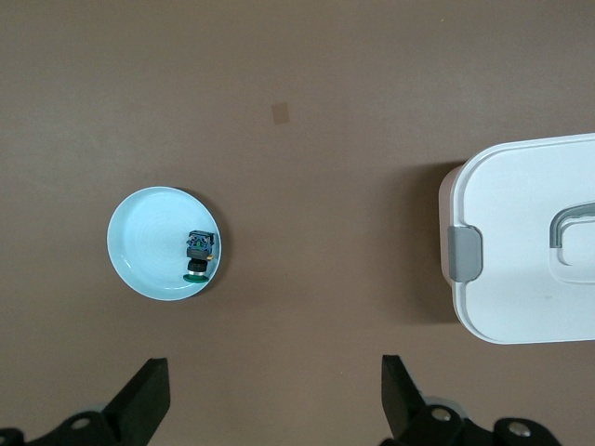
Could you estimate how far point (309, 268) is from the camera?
0.58 m

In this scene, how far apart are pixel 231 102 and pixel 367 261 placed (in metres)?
0.32

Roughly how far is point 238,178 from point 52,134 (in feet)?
1.00

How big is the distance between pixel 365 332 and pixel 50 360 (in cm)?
55.4

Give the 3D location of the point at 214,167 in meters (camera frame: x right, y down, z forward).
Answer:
(-0.134, -0.092, 0.560)

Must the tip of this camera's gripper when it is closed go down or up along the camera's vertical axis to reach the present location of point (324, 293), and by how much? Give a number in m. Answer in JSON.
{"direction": "down", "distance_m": 0.045}

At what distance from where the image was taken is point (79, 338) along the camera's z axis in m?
0.62

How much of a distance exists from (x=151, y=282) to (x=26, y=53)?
398mm

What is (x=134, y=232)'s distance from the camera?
0.58 meters

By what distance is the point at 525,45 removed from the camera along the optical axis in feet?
1.67

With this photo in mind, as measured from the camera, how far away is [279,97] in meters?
0.54

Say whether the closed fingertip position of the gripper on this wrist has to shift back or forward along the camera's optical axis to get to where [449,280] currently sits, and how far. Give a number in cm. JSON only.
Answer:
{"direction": "forward", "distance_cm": 29.1}

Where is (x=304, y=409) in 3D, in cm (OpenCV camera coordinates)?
(0.7, 31.6, 62.0)

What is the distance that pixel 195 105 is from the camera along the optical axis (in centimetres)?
54.6

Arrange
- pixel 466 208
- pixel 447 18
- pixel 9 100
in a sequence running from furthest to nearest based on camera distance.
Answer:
pixel 9 100, pixel 447 18, pixel 466 208

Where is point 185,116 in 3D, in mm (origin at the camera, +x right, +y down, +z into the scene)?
(-176, -169, 550)

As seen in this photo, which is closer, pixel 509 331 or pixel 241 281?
pixel 509 331

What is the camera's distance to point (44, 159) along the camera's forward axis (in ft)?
1.88

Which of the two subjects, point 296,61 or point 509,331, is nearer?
point 509,331

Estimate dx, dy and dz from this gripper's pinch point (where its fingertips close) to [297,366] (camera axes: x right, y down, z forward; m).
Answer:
(0.004, 0.174, 0.444)

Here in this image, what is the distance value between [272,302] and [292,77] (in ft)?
1.16

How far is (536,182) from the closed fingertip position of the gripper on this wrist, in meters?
0.36

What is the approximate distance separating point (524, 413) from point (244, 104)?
68.1 cm

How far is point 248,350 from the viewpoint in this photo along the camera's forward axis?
1.994 feet

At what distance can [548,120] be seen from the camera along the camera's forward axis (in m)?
0.52

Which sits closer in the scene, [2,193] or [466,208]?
[466,208]

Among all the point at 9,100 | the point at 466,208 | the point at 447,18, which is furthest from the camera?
the point at 9,100
